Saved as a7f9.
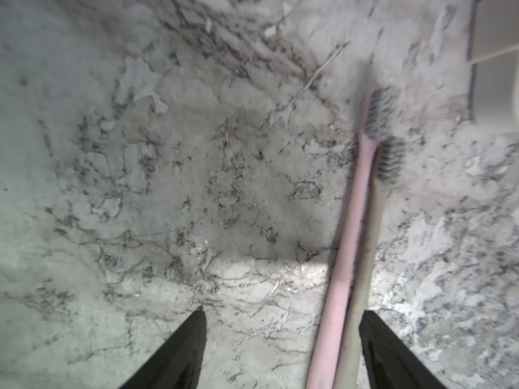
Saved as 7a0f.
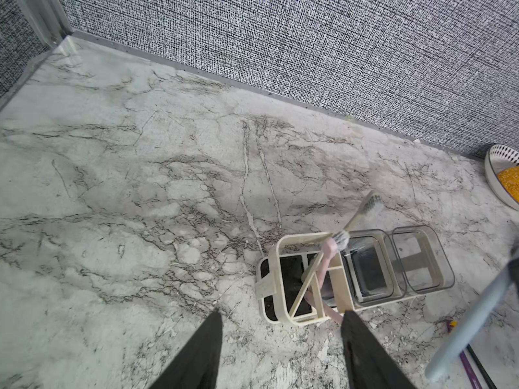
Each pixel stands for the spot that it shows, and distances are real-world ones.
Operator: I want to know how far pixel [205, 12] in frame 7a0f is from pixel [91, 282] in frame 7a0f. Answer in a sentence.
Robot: The distance of pixel [205, 12] in frame 7a0f from pixel [91, 282] in frame 7a0f is about 441 mm.
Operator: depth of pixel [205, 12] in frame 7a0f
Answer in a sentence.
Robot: The distance from the camera to pixel [205, 12] in frame 7a0f is 412 mm.
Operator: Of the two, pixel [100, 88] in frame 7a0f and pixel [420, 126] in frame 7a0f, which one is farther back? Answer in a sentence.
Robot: Of the pair pixel [100, 88] in frame 7a0f and pixel [420, 126] in frame 7a0f, the one farther out is pixel [420, 126] in frame 7a0f.
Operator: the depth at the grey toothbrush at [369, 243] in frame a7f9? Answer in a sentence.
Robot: The z-distance from the camera to the grey toothbrush at [369, 243] in frame a7f9 is 102 mm.
